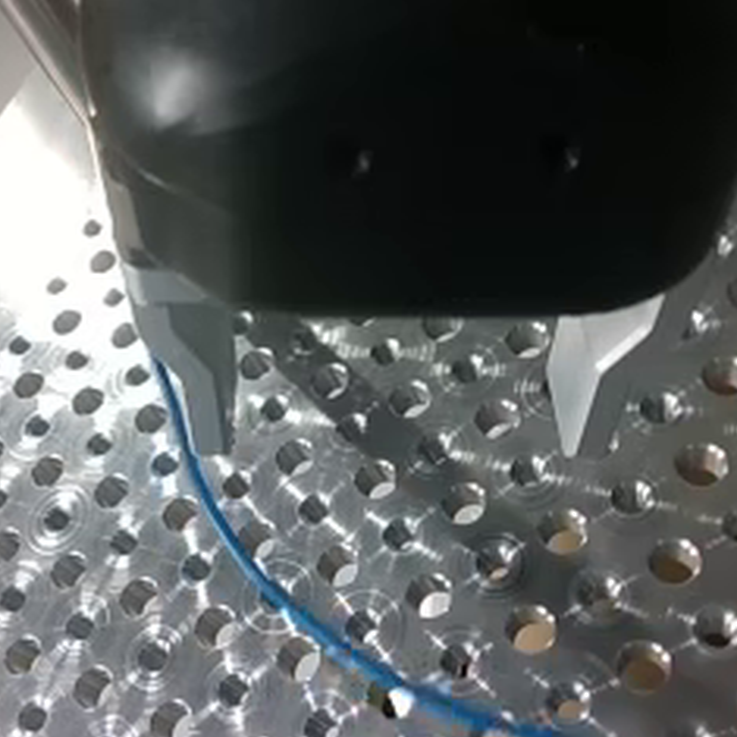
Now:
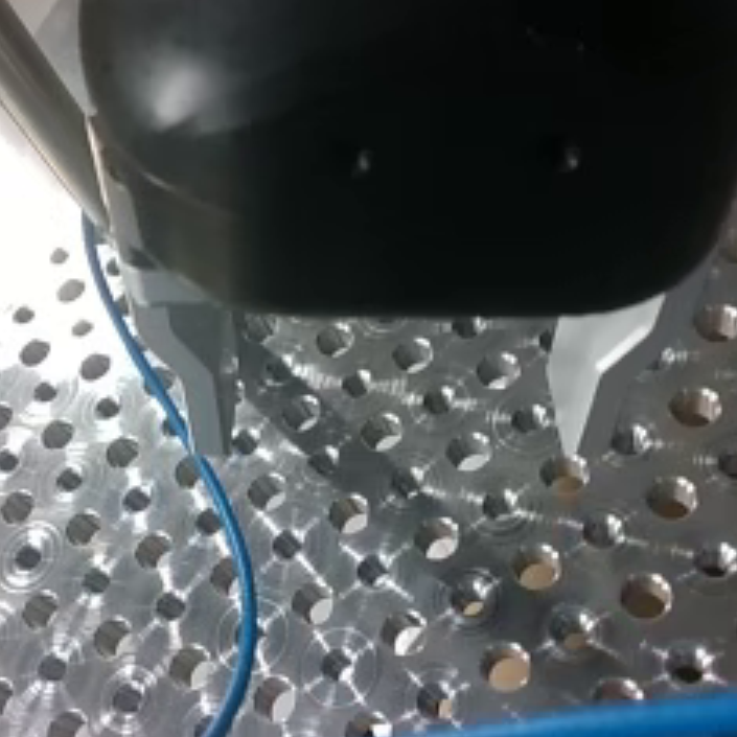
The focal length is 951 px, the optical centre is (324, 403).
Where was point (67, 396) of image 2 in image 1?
[98, 364]
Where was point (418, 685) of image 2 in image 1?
[442, 647]
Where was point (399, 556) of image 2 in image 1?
[425, 521]
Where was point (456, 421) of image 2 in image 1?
[484, 389]
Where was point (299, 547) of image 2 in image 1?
[326, 511]
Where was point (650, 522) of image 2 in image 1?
[679, 488]
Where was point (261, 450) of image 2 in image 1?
[290, 416]
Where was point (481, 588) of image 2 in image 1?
[507, 552]
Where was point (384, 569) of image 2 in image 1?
[409, 534]
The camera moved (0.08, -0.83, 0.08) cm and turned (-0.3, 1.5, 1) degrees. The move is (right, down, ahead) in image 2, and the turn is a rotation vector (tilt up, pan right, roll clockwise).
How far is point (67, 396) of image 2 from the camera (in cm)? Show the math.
Match in image 1: (98, 364)
Lens distortion: small
Without the rotation = (98, 364) rotated by (0.3, -1.5, -1) degrees = (71, 363)
Disparity in y = 363 - 396 = -33 px
Pixels from centre = 363 - 403 = -40 px
Depth = (focal length × move down - pixels from centre × move ahead) / disparity = (951 × (-0.83) - (-40) × 0.08) / (-33) = (-789.33 - (-3.2)) / (-33) = -786.13 / (-33) = 23.8 cm
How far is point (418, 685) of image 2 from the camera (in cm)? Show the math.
Match in image 1: (442, 647)
Lens distortion: small
Without the rotation = (442, 647) rotated by (0.3, -1.5, -1) degrees = (421, 639)
Disparity in y = 639 - 685 = -46 px
Pixels from centre = 639 - 403 = 236 px
Depth = (focal length × move down - pixels from centre × move ahead) / disparity = (951 × (-0.83) - 236 × 0.08) / (-46) = (-789.33 - 18.88) / (-46) = -808.21 / (-46) = 17.6 cm
